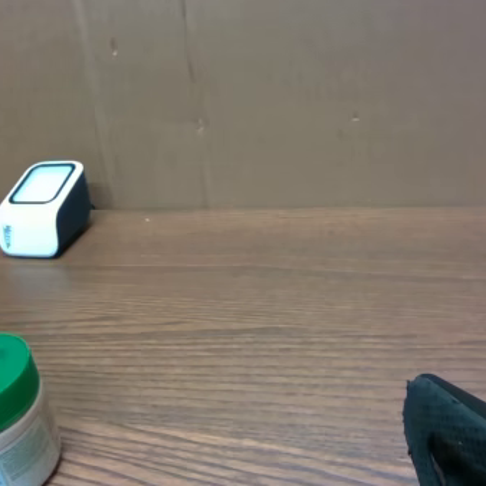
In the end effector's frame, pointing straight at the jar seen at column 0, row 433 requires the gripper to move down.
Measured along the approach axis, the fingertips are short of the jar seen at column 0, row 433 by 11.4 centimeters.
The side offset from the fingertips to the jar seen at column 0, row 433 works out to 10.2 centimeters left.
